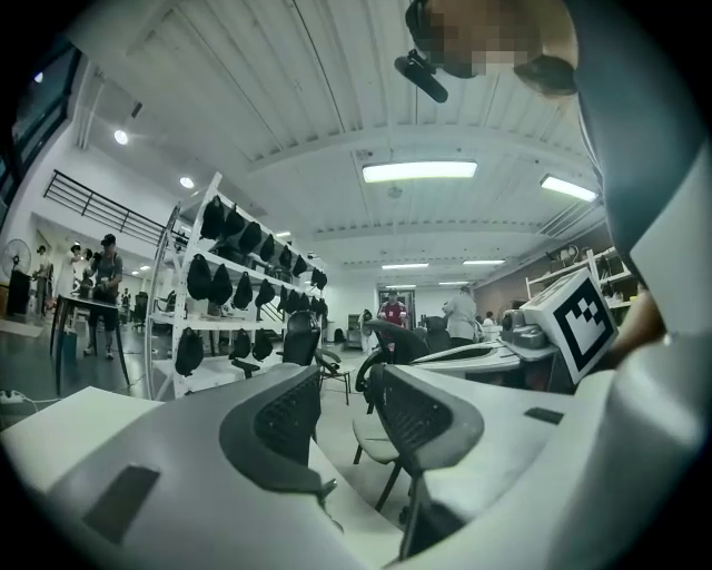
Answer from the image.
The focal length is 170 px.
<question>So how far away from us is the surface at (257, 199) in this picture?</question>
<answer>approximately 81.0 inches</answer>
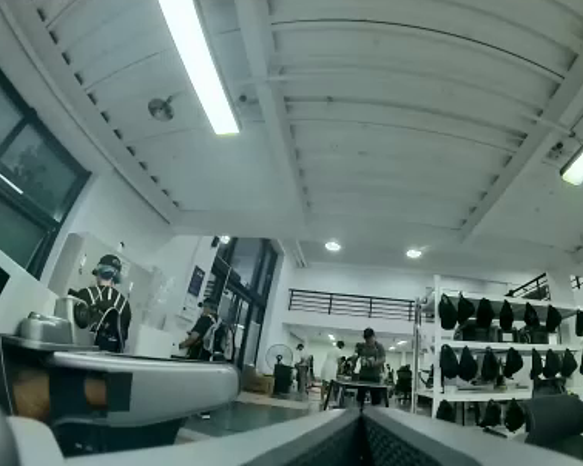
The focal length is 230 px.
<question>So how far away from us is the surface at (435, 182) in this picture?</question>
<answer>approximately 79.2 inches</answer>
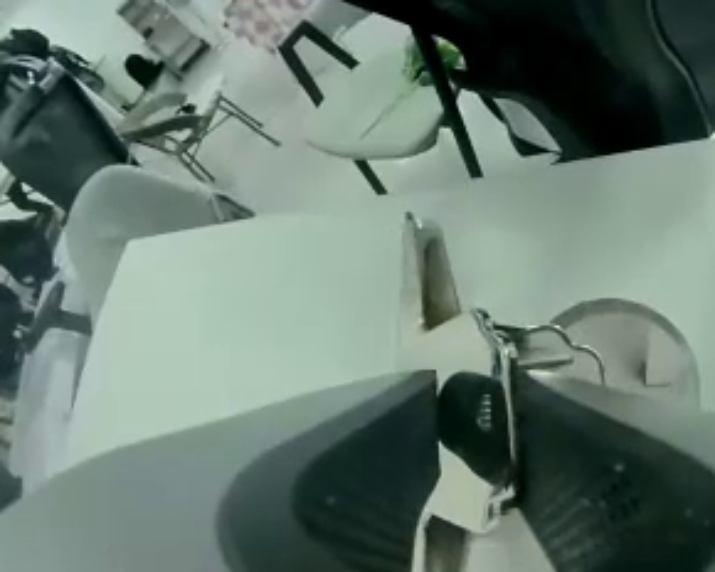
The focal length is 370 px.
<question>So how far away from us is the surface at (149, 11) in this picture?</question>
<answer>approximately 157.5 inches</answer>
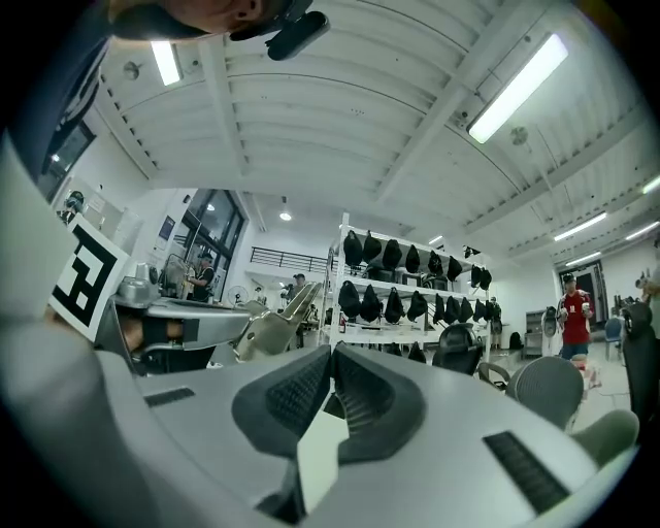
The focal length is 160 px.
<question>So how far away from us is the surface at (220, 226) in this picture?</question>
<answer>approximately 184.8 inches</answer>
